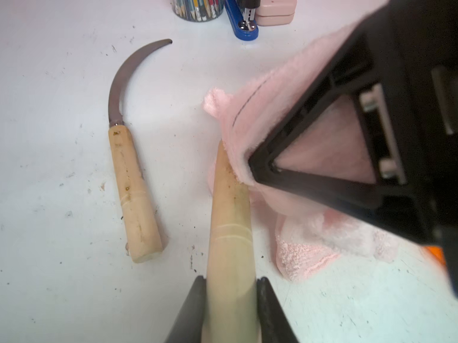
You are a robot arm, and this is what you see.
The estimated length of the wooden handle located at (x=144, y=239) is 5.1 inches.
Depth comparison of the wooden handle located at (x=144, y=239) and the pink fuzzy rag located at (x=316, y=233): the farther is the wooden handle.
